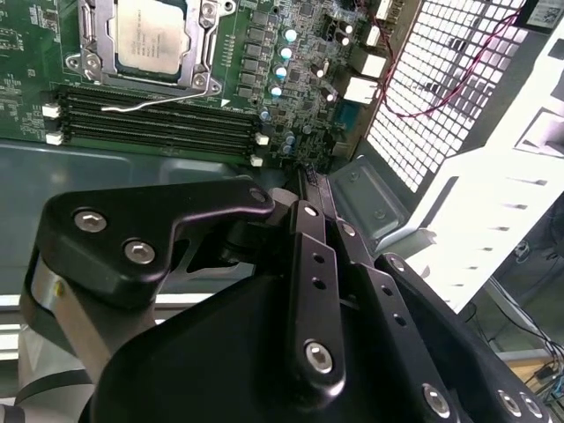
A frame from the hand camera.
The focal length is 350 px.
Question: Compared to pixel 411,370, how much farther from the lens is pixel 406,174, in centimeters? Roughly is fine.
Answer: 16 centimeters.

Question: Along the viewing direction, how far away is pixel 331,341, in centimeters? Roughly is fine.
Answer: 7 centimeters.

Question: Can you tell me which is farther away, pixel 33,310 or pixel 355,99?
Answer: Pixel 355,99.

Question: What's the spatial distance between pixel 33,310 and pixel 331,341, in centimeters? Roughly is fine.
Answer: 7 centimeters.

Question: pixel 40,260 further than 10 centimeters from cam
Answer: No.

